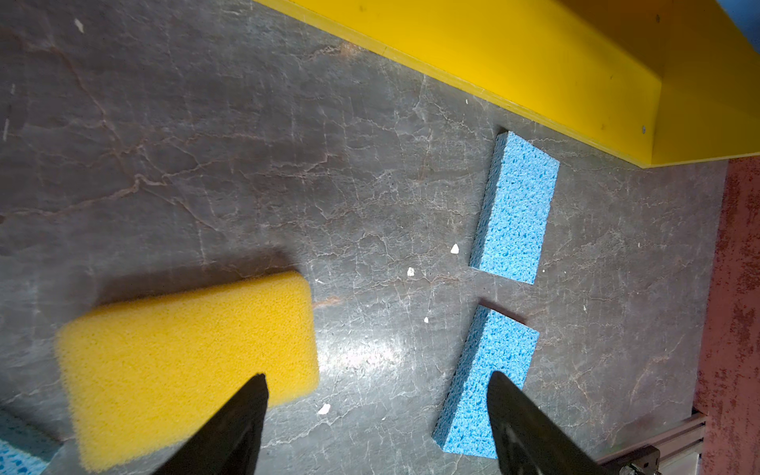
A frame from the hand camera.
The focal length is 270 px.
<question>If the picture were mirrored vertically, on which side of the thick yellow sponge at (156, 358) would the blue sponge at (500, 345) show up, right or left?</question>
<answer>right</answer>
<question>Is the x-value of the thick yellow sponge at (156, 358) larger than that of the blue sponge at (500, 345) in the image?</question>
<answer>no</answer>
